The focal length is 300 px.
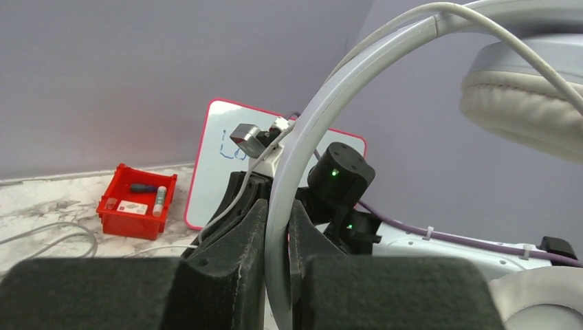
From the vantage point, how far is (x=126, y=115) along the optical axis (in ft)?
2.139

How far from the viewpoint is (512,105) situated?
4.15 inches

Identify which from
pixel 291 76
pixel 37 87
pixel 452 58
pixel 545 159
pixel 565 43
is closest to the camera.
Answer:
pixel 565 43

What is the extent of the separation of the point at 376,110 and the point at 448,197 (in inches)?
12.10

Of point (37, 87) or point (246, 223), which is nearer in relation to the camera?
point (246, 223)

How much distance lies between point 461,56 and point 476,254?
1.722ft

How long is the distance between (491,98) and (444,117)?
0.681m

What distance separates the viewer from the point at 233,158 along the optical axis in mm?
688

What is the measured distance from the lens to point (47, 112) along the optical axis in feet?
1.848

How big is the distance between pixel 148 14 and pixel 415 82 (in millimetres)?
624

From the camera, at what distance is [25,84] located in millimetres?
515

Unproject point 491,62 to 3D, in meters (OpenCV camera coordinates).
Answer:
(0.074, -0.040, 0.111)

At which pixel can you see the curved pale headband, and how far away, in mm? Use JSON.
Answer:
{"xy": [302, 137], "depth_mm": 107}

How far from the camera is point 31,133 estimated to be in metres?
0.574

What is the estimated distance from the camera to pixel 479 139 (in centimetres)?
66.7

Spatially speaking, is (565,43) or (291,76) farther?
(291,76)

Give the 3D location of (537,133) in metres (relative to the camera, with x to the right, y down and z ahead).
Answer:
(0.086, -0.012, 0.104)

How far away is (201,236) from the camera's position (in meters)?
0.344
